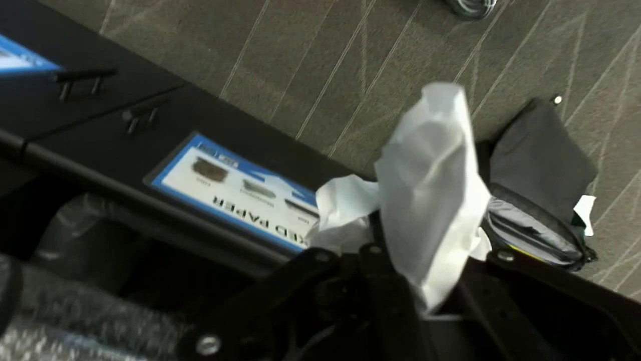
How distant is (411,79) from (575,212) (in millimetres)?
642

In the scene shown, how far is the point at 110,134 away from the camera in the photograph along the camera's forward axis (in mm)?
404

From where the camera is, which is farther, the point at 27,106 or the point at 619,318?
the point at 27,106

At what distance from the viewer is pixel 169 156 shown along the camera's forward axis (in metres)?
0.44

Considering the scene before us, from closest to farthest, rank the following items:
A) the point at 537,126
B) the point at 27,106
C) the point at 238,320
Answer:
the point at 238,320 < the point at 27,106 < the point at 537,126

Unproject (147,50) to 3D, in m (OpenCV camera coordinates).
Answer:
(-0.425, -0.321, 0.895)

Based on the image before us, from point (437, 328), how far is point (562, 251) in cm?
105.2

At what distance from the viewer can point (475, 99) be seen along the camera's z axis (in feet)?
3.39

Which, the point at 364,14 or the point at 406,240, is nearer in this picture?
the point at 406,240

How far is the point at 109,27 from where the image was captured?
2.853 feet

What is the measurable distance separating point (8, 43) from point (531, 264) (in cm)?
62.0

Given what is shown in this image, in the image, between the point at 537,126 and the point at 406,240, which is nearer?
the point at 406,240

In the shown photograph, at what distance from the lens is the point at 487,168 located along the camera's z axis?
993mm

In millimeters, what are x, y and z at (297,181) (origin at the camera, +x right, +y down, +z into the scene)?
(-42, -1, 621)

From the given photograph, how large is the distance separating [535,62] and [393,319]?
1.15 m

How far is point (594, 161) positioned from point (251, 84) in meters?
1.07

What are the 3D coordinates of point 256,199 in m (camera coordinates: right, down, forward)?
(-0.082, 0.021, 0.462)

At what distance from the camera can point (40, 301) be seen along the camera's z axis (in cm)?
17.5

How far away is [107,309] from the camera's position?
0.19 metres

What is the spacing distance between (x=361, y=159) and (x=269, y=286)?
37.82 inches

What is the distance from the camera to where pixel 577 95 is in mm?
1063

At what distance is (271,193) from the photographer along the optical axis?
1.664 ft

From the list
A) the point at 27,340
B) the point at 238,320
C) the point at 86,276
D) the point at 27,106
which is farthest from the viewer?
the point at 86,276
